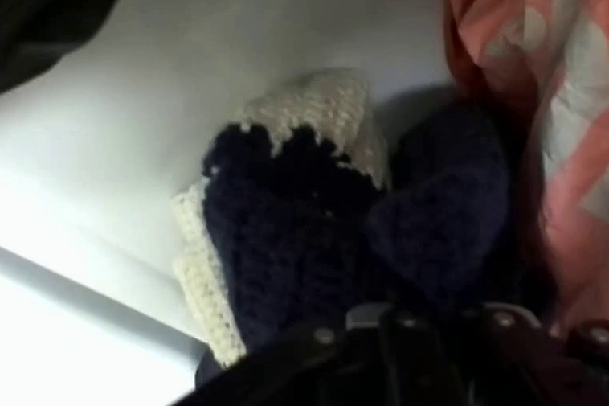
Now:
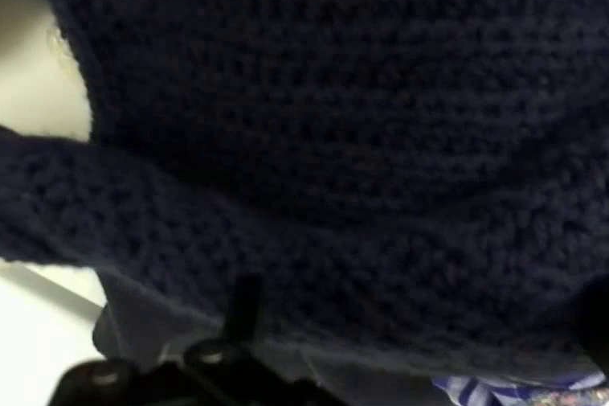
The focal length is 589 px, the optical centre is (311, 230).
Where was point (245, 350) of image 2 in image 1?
on the gripper
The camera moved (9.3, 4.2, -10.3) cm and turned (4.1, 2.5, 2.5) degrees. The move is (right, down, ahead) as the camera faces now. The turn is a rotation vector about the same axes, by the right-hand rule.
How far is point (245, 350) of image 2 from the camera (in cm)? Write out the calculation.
In image 1: it moves with the camera, so can't triangulate
Estimated depth ≈ 11.9 cm
